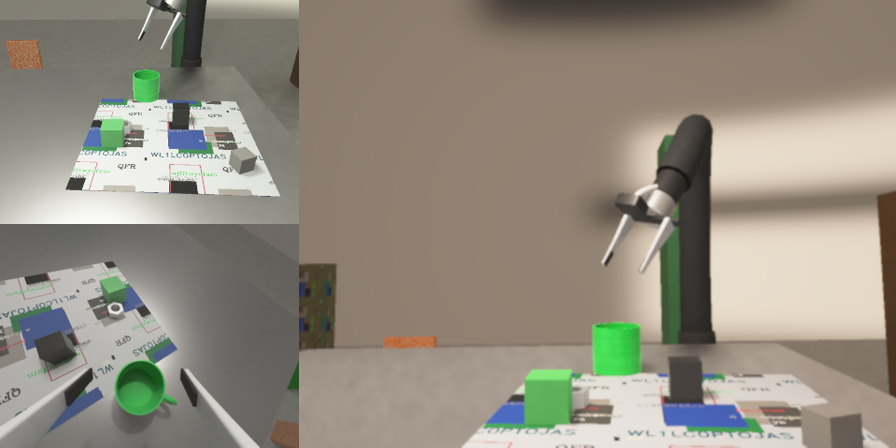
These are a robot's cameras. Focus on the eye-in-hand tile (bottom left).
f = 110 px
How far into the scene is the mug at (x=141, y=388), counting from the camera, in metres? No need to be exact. 0.25
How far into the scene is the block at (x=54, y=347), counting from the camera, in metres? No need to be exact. 0.21
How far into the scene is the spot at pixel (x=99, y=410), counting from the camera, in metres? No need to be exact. 0.22
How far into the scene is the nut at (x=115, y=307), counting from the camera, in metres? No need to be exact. 0.33
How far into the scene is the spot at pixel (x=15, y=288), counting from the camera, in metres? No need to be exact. 0.30
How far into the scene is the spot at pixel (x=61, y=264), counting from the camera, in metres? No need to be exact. 0.37
